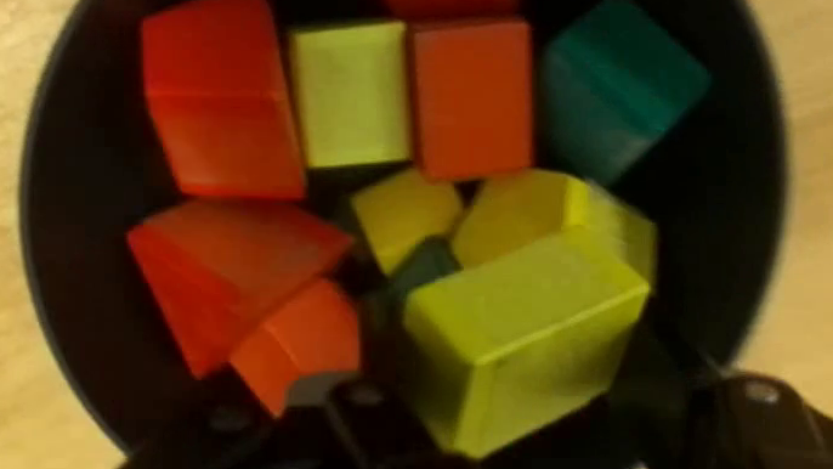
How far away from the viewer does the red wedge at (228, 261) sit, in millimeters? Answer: About 219 millimeters.
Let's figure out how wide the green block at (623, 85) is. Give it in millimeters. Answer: About 37 millimeters.
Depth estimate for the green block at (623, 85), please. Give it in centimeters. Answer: About 20.7 centimeters.
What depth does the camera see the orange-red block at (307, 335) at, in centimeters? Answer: About 21.5 centimeters.
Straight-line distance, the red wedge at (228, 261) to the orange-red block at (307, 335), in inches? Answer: About 1.1 inches.
